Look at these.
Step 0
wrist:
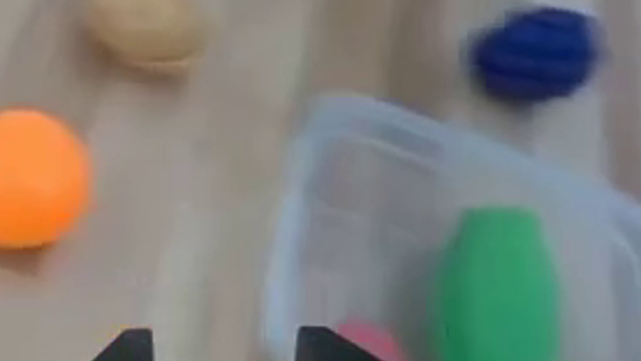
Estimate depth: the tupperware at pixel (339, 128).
The tupperware at pixel (339, 128) sits about 12.5 inches away.
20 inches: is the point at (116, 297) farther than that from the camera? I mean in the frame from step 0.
no
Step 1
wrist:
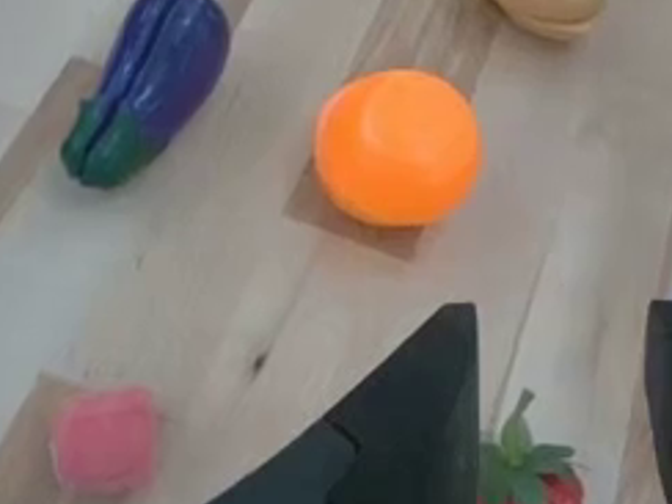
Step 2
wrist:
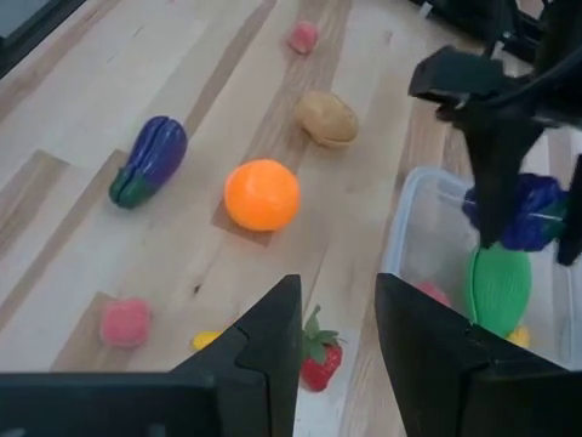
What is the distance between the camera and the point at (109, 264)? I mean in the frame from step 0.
11.5 inches, roughly.
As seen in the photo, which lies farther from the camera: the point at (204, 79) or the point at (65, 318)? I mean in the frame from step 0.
It's the point at (204, 79).
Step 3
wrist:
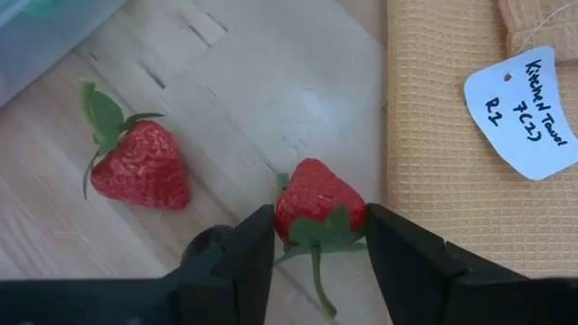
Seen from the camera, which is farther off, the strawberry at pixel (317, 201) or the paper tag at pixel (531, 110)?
The paper tag is further away.
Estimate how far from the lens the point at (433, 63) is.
4.8 inches.
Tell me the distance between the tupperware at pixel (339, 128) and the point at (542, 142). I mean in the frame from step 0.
Looks like 6.2 inches.
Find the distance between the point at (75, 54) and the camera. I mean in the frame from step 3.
Estimated at 5.2 inches.
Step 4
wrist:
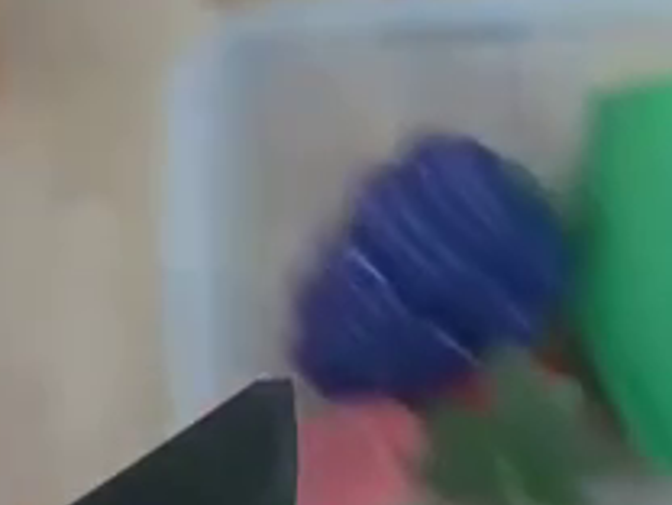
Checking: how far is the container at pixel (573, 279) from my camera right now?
Estimated at 8.7 inches.
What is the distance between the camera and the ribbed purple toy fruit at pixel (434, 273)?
I'd say 8.3 inches.
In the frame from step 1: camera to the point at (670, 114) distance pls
13.6 inches from the camera.
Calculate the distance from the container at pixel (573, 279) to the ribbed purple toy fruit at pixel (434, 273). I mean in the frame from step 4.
I'd say 1.3 inches.
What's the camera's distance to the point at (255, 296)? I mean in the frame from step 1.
11.6 inches, roughly.
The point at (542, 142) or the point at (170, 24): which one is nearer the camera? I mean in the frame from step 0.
That's the point at (170, 24).
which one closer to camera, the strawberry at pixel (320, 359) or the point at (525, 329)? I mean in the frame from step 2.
The strawberry at pixel (320, 359), I think.
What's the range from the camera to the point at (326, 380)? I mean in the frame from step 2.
Estimated at 9.9 inches.
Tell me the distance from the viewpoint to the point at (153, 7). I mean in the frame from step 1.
It's about 11.5 inches away.
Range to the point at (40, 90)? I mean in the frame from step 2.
I'd say 12.0 inches.
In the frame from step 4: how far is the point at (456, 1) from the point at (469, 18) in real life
Somewhere around 0.2 inches.
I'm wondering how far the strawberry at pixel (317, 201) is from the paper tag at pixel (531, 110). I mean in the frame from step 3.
roughly 3.8 inches
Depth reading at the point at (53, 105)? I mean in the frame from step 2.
The camera is 11.9 inches from the point at (53, 105).
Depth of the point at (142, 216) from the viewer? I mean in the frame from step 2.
Maybe 11.1 inches.
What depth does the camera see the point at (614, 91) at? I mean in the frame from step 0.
It's about 18.9 inches away.
